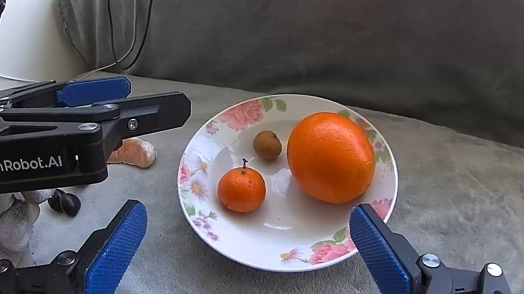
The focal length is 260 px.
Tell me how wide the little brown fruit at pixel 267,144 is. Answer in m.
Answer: 0.028 meters.
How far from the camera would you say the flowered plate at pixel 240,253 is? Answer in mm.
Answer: 158 millimeters.
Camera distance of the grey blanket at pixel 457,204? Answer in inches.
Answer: 7.0 inches.
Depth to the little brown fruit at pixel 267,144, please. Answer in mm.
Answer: 233 millimeters.
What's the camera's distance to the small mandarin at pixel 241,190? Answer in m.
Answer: 0.189 meters.
